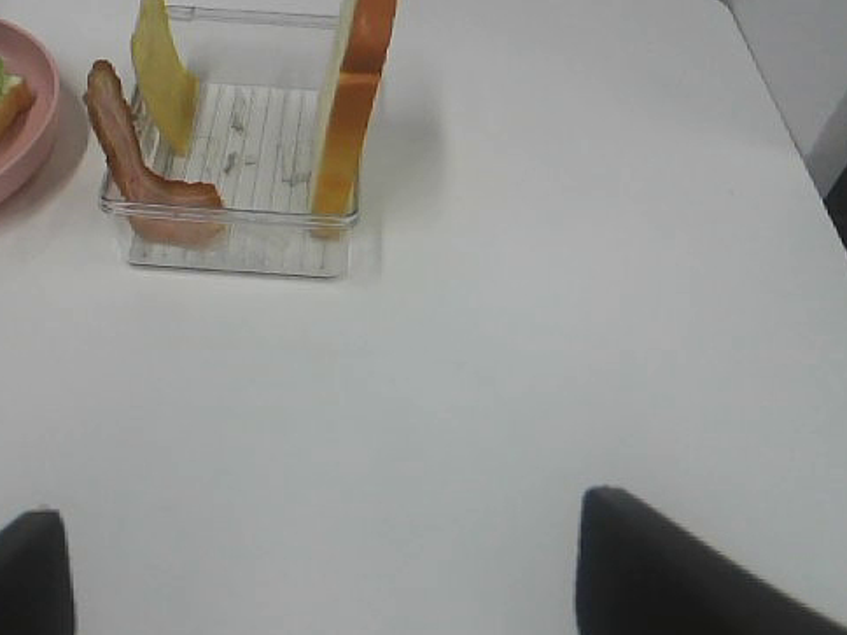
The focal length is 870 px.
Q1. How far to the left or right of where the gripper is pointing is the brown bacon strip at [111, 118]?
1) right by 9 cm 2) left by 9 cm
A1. 2

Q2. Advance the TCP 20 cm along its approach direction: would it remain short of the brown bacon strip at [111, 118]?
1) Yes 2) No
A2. 1

